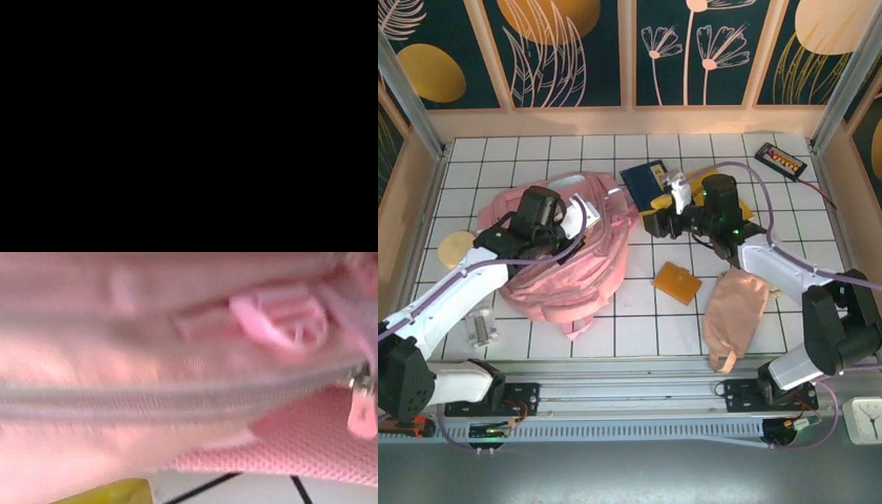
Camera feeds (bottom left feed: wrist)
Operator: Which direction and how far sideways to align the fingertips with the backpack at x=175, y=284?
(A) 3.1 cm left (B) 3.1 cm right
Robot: (A) 3.1 cm left
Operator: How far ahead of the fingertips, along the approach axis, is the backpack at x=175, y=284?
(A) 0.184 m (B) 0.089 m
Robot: (B) 0.089 m
